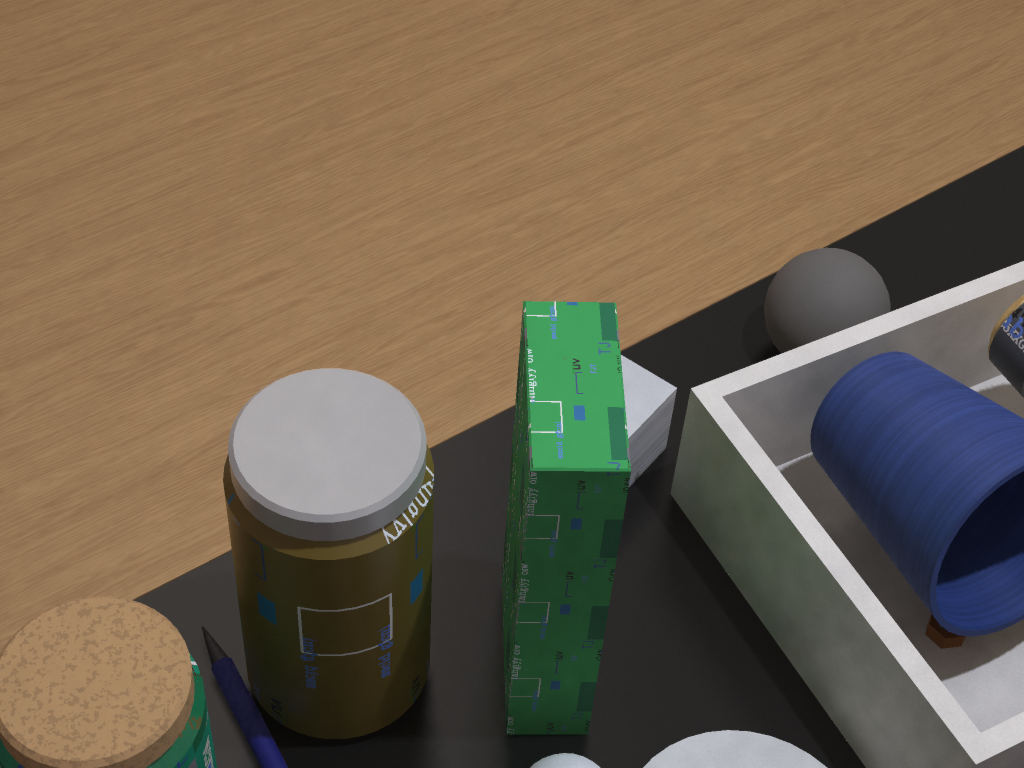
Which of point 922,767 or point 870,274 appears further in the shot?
point 870,274

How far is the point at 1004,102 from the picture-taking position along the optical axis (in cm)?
214.7

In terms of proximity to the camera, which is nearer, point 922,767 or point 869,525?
point 922,767

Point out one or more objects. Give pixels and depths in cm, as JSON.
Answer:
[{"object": "box", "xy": [562, 513], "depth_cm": 60.6}, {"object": "ball", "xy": [822, 297], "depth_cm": 81.9}]

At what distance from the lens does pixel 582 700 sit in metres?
0.703

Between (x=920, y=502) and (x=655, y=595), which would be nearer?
(x=920, y=502)

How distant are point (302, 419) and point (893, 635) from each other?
0.242m

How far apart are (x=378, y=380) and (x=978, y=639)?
0.300 meters

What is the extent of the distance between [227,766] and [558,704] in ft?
0.447

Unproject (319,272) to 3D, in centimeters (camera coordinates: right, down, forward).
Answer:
(-20.9, -12.1, 190.3)

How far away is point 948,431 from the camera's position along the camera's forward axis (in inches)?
27.58

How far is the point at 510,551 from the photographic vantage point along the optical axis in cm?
70.5

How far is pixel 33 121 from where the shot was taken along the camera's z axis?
80.28 inches

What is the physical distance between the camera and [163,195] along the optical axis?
1969 millimetres

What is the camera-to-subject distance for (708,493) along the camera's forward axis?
77.1 cm

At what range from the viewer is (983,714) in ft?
2.418

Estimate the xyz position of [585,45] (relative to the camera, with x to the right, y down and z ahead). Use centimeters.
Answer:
(9.2, -42.2, 218.0)

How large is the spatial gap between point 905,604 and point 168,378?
115.5cm
